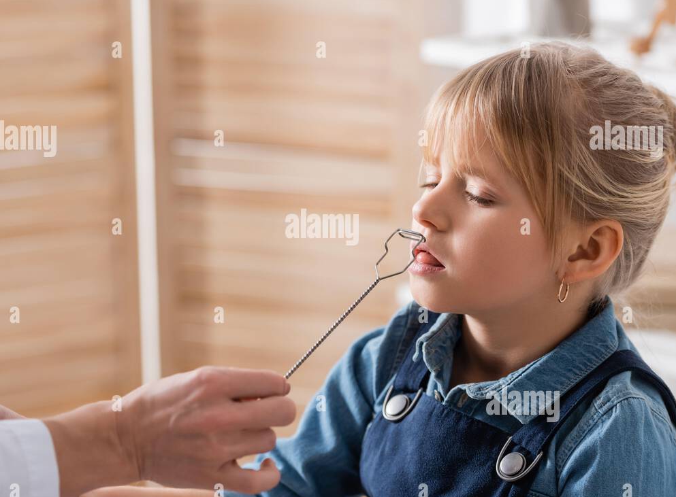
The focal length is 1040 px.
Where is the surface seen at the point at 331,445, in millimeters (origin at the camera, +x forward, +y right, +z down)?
(1177, -8, 223)

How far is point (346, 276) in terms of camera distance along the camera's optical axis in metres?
2.43

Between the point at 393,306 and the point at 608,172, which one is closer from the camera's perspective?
the point at 608,172

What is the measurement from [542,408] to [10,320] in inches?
67.9

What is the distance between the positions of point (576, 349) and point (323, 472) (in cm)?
32

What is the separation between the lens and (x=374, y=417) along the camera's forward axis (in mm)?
1173

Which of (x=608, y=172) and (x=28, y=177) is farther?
(x=28, y=177)

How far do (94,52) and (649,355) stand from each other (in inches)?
57.8

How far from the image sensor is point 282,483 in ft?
3.86

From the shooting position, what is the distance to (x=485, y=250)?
1.06 m

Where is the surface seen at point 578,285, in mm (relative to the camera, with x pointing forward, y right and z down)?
(1125, 258, 40)

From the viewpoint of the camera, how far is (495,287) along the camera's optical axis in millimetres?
1073

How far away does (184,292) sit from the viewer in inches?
103

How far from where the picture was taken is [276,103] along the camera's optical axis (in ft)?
8.05

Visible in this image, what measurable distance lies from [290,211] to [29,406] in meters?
0.79

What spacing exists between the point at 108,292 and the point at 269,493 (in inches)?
59.5

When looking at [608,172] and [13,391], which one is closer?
[608,172]

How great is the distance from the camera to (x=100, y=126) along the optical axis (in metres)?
2.51

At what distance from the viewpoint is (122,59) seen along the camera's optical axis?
2.50 meters

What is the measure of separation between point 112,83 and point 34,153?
258 mm

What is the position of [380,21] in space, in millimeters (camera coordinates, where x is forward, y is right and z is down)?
(2311, 95, -503)
